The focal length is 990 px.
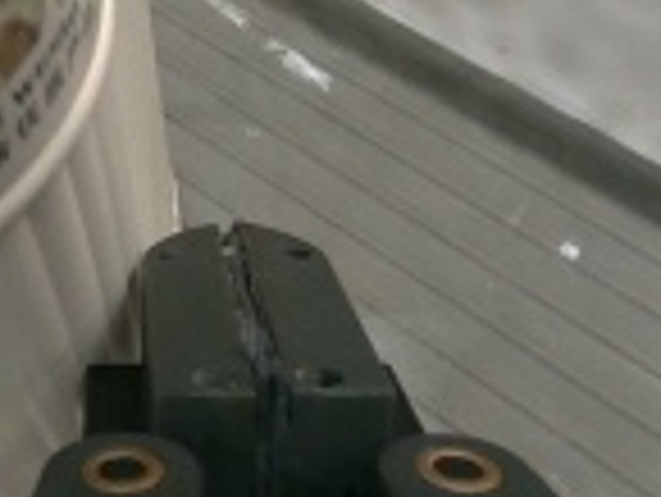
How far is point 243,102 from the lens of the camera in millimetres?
208

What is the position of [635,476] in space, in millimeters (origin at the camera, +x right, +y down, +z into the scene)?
(50, 38, 178)

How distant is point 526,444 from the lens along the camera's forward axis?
0.18 meters

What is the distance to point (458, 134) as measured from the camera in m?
0.21

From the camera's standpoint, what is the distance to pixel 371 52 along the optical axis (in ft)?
0.71

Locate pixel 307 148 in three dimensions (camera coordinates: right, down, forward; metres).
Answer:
(-0.005, -0.020, 0.204)

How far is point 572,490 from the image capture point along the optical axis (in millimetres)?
175

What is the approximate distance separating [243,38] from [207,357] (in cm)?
14.3

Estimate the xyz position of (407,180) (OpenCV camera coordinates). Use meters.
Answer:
(0.014, -0.014, 0.202)

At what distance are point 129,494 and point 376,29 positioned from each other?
0.17 m

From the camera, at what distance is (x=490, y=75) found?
8.47 inches

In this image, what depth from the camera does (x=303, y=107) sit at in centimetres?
20.8

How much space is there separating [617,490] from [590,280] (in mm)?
39

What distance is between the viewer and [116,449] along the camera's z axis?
71 mm

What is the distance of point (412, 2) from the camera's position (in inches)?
8.50
